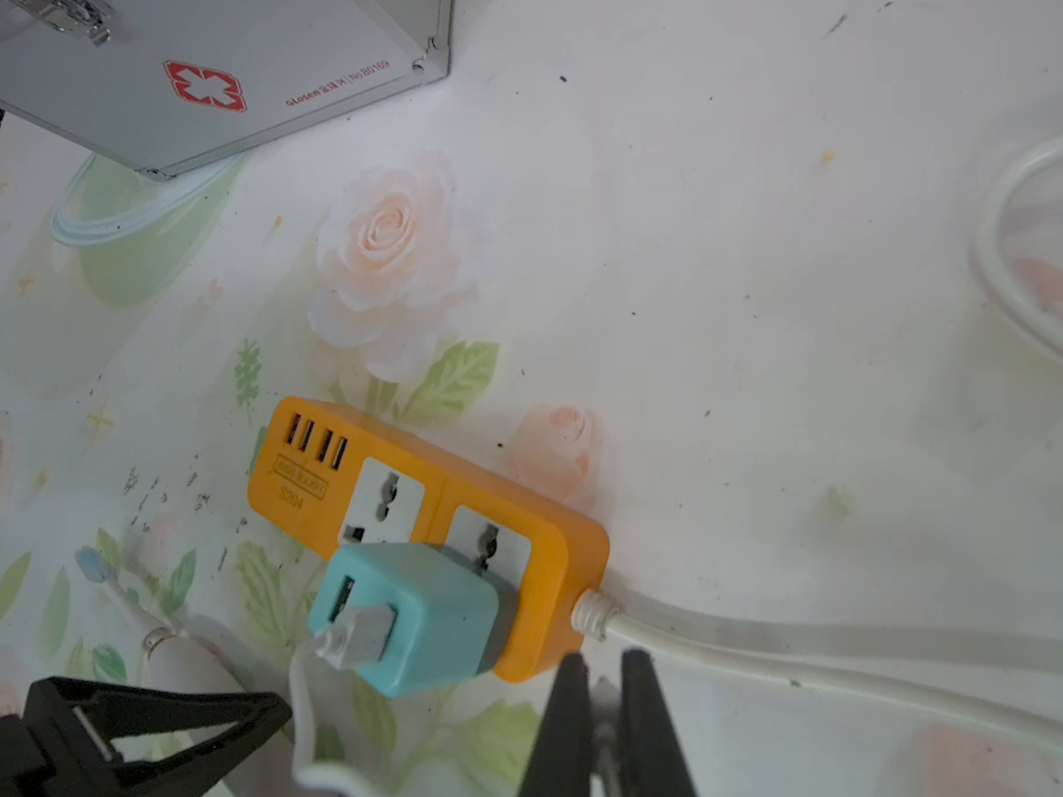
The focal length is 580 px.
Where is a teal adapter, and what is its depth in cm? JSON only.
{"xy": [449, 608], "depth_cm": 16.5}
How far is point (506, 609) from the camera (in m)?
0.187
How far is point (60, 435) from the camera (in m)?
0.391
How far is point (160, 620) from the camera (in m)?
0.295
